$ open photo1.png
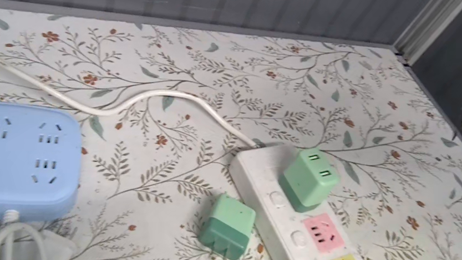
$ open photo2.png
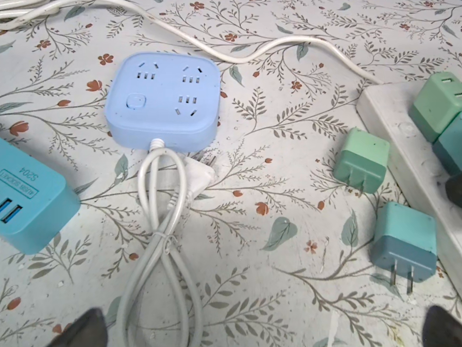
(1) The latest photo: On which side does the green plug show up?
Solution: right
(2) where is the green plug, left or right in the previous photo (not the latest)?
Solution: right
